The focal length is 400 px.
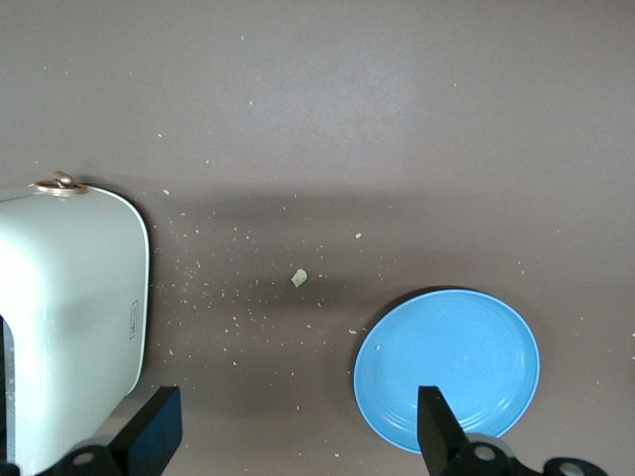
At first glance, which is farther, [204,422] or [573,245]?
[204,422]

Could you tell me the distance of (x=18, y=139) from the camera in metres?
0.390

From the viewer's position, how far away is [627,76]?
1.225 ft

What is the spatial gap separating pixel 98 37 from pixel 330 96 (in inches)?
8.58

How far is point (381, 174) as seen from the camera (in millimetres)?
396

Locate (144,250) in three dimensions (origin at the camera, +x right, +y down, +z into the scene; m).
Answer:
(-0.168, 0.012, 0.392)

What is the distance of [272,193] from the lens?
401mm

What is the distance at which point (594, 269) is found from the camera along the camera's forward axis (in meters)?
0.416

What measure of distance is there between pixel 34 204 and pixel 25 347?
0.349 feet

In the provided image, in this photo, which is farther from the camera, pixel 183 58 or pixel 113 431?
pixel 113 431

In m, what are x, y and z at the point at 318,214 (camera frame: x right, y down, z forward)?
(0.001, -0.024, 0.405)

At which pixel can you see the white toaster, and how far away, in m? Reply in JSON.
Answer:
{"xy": [62, 323], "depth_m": 0.275}

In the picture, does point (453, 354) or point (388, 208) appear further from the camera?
point (453, 354)

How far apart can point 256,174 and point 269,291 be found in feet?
0.401

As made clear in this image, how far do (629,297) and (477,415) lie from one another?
8.23 inches

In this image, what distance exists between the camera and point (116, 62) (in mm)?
374

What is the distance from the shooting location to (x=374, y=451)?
46.9 centimetres

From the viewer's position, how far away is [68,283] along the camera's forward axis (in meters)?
0.277
